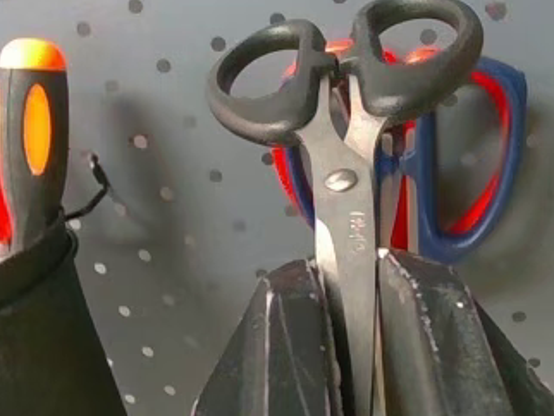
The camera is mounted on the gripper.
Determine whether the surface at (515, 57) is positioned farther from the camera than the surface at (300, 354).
Yep
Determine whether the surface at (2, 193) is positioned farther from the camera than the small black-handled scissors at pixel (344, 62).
Yep
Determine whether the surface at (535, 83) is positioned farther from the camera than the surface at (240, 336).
Yep
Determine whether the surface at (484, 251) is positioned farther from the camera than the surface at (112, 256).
Nope
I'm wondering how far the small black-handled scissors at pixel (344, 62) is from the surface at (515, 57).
12.1 cm
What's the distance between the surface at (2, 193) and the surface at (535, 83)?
18.4 cm
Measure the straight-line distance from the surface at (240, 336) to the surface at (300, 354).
1.0 cm
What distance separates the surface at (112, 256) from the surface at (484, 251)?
15.8 cm
